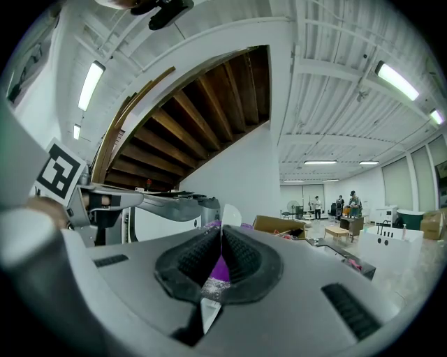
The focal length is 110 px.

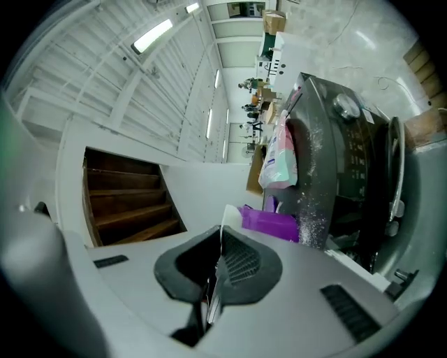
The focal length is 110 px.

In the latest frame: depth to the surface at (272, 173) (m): 0.28
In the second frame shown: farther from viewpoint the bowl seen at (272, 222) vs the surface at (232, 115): surface at (232, 115)
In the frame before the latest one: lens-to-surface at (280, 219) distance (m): 1.00
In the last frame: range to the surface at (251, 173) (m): 1.13
